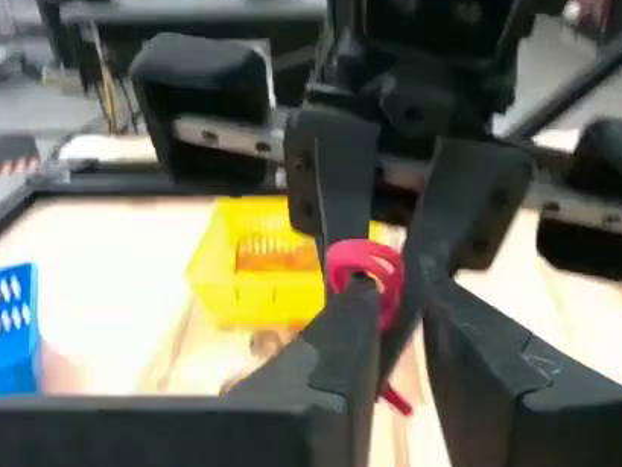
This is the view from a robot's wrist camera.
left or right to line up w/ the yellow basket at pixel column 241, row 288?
For the yellow basket at pixel column 241, row 288, it's left.

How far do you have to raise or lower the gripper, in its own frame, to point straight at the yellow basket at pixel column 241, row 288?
It's 12.7 cm down in the gripper's frame.

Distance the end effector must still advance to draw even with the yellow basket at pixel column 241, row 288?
Estimated 22.7 cm.

